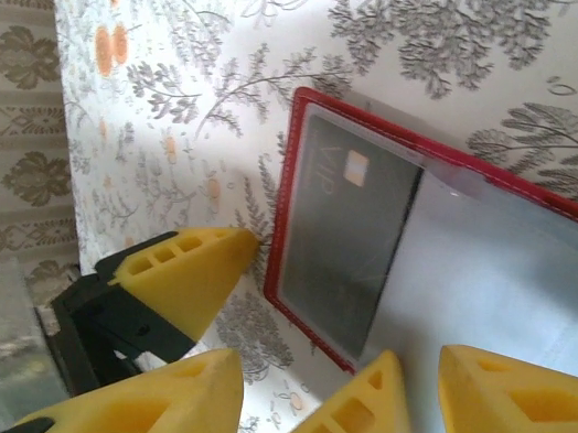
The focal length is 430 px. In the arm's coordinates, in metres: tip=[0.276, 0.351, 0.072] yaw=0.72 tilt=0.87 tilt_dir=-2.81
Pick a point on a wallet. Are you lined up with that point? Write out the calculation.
Wallet: at (411, 247)
Where the gripper would land, going straight down: (467, 303)
Offset right in the picture ≈ -0.020 m
Offset up in the picture ≈ 0.014 m
Picture right, in the arm's axes = (cos(yaw), sin(yaw)) = (cos(0.72), sin(0.72)) = (0.752, 0.659)
Picture up, in the arm's axes = (-sin(yaw), cos(yaw)) = (-0.659, 0.752)
Move = offset right * picture right + offset up * picture up = -0.020 * (0.752, 0.659) + 0.014 * (-0.659, 0.752) = (-0.024, -0.003) m
Target = tip + move = (0.276, 0.351) + (-0.024, -0.003) = (0.252, 0.348) m
Distance to move = sqrt((-0.024)^2 + (-0.003)^2) = 0.024 m
Lined up (within 0.02 m)? 0.024 >= 0.02, so no
